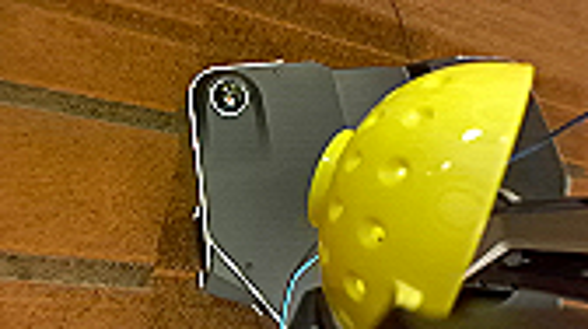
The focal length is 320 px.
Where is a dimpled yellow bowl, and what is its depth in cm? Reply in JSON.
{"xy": [421, 190], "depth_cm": 7.3}
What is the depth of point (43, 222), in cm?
61.6
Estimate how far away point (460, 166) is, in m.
0.070
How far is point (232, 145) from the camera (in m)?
0.456
